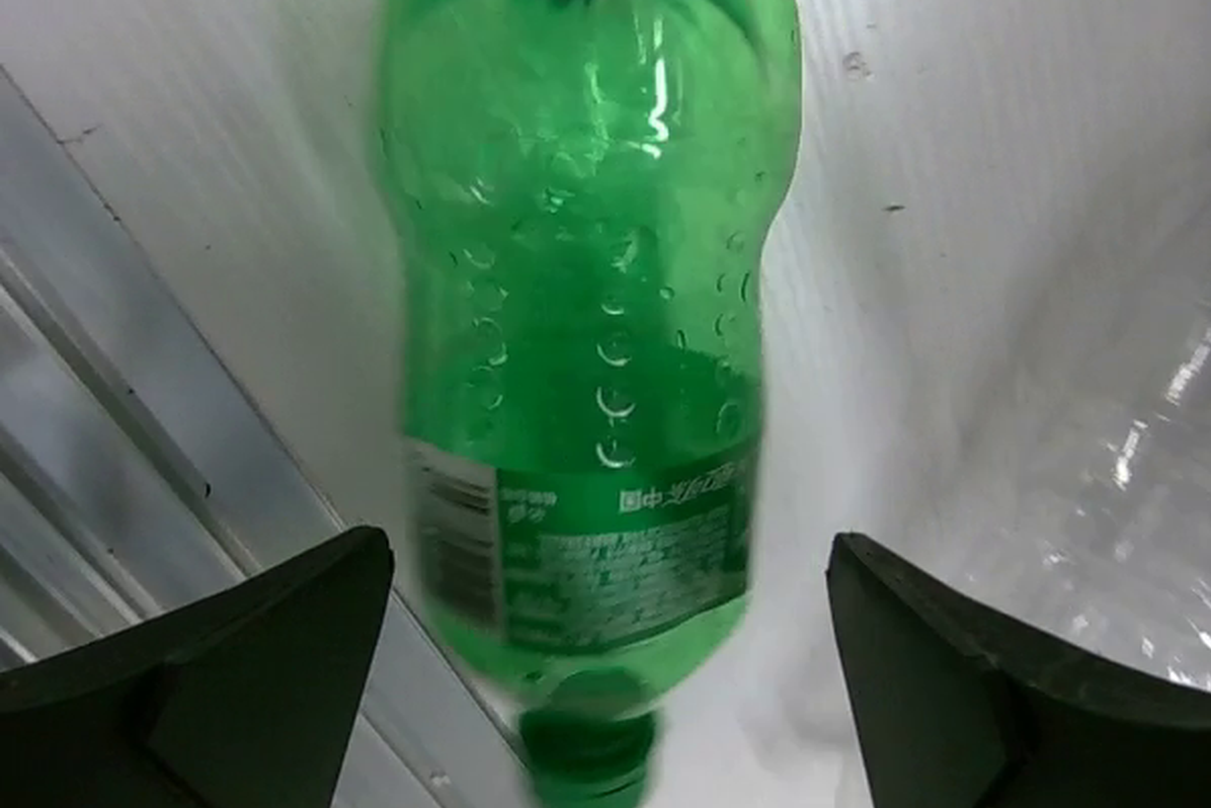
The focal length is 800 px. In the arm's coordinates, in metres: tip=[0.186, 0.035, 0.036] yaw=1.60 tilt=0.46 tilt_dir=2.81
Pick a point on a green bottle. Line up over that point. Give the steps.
Green bottle: at (592, 122)
Spot straight below the gripper: (585, 474)
Gap right in the picture ≈ -0.003 m
Gap up in the picture ≈ 0.075 m
Picture right, in the arm's axes = (cos(yaw), sin(yaw)) = (cos(1.60), sin(1.60)) = (-0.029, 1.000)
Picture up, in the arm's axes = (-sin(yaw), cos(yaw)) = (-1.000, -0.029)
Move = gap right × picture right + gap up × picture up = -0.003 × (-0.029, 1.000) + 0.075 × (-1.000, -0.029) = (-0.075, -0.005) m
Goal = tip + move = (0.186, 0.035) + (-0.075, -0.005) = (0.111, 0.030) m
Length of the move = √((-0.075)² + (-0.005)²) = 0.075 m
Lined up to begin with (within 0.02 m)? 0.075 ≥ 0.02, so no
